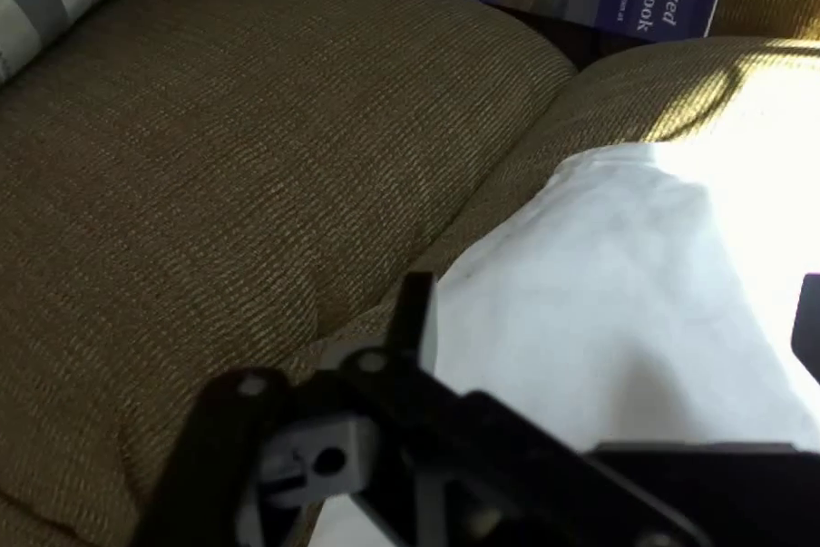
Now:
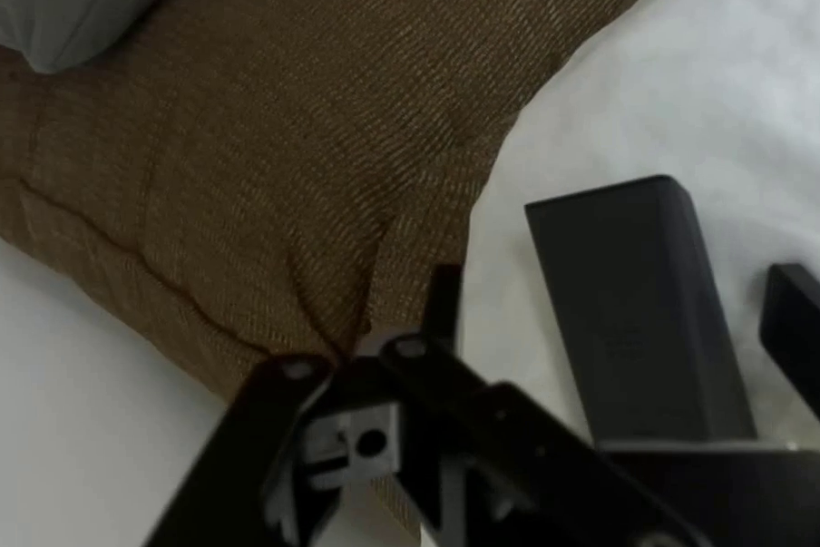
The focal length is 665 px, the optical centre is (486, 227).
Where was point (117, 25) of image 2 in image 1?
out of view
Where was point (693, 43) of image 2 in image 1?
[572, 289]
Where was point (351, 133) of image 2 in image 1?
[210, 295]
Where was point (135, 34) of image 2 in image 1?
out of view
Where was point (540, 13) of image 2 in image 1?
[410, 184]
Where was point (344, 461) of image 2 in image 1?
on the gripper
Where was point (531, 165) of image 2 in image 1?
hidden
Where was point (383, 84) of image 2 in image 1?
[249, 243]
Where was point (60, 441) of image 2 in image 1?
out of view
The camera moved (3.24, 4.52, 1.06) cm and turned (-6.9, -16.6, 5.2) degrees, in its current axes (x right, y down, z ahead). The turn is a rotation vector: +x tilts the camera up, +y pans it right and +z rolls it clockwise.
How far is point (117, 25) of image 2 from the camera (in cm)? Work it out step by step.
Match in image 1: out of view, so can't triangulate
Estimated depth ≈ 38.9 cm
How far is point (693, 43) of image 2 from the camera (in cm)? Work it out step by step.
Match in image 1: (572, 289)
Lens distortion: small
With the camera's turn undone = (572, 289) rotated by (6.9, 16.6, -5.2) degrees = (783, 192)
Shift in y = 192 - 43 = 149 px
Pixels from centre = 192 - 227 = -35 px
Depth = (focal length * move down - pixels from centre * move ahead) / shift = (665 * 4.52 - (-35) * 1.06) / 149 = (3005.8 - (-37.1)) / 149 = 3042.9 / 149 = 20.4 cm
